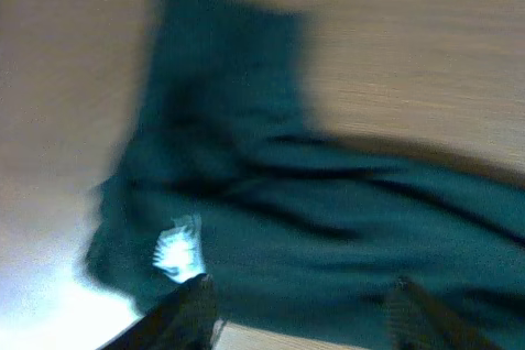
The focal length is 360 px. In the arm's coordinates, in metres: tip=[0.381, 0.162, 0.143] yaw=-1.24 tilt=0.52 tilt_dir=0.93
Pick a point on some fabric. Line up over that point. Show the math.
Fabric: pixel (330, 218)
Spot straight below the gripper: (366, 217)
Offset right in the image ≈ -0.023 m
Offset up in the image ≈ -0.003 m
Image right, in the arm's axes = (cos(yaw), sin(yaw)) = (cos(-1.24), sin(-1.24)) = (0.325, -0.946)
Image up, in the arm's axes = (-sin(yaw), cos(yaw)) = (0.946, 0.325)
Move = offset right × image right + offset up × image up = -0.023 × (0.325, -0.946) + (-0.003) × (0.946, 0.325) = (-0.010, 0.021) m
Goal = tip + move = (0.381, 0.162) + (-0.010, 0.021) = (0.371, 0.183) m
Length of the move = √((-0.010)² + 0.021²) = 0.023 m
Lined up before the move (within 0.02 m)? 0.023 ≥ 0.02, so no
